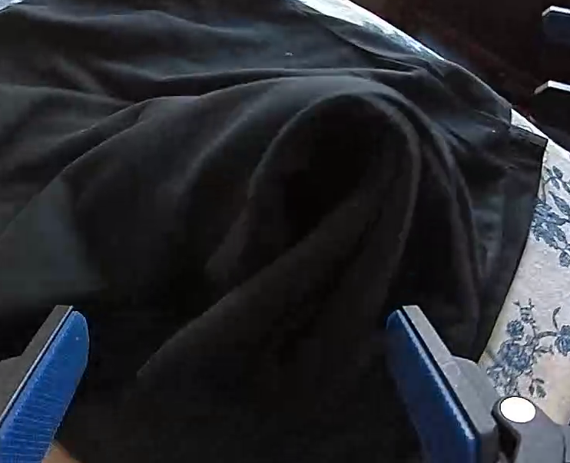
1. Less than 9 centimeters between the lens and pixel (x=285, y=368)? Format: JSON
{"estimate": false}
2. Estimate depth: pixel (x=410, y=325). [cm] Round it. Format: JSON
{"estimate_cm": 10}
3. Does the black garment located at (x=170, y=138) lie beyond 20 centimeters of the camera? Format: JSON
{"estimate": false}
